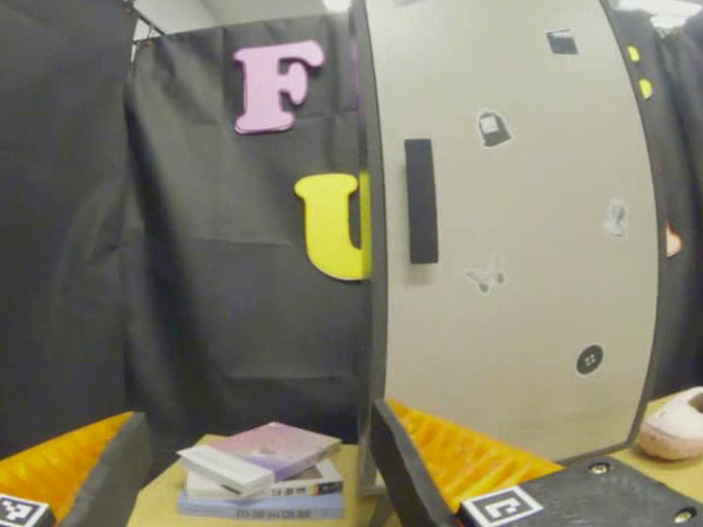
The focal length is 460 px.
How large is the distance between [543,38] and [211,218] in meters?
0.963

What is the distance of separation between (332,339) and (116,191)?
2.473 ft

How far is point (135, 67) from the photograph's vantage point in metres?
1.217

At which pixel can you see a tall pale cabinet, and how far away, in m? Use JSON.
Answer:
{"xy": [518, 200], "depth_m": 0.524}

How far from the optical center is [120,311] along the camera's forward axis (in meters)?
1.073

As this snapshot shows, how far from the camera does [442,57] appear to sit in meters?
0.525

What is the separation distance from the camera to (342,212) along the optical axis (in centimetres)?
119.8

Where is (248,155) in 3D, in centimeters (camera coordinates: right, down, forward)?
(-29.4, -35.3, 122.6)

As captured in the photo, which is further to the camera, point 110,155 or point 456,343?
point 110,155

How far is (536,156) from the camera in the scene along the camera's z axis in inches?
20.62

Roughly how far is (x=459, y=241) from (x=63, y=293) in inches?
35.47

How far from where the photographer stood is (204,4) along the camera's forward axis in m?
2.748

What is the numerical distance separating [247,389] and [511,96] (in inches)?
38.12

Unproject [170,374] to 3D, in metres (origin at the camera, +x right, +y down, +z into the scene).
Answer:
(-0.470, 0.365, 1.122)

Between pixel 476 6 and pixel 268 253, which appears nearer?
pixel 476 6

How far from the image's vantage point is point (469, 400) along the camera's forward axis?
0.527 metres

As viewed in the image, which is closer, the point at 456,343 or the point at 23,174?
the point at 456,343

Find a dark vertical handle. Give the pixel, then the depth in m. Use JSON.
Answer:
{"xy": [420, 200], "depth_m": 0.514}

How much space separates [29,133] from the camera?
2.602 feet
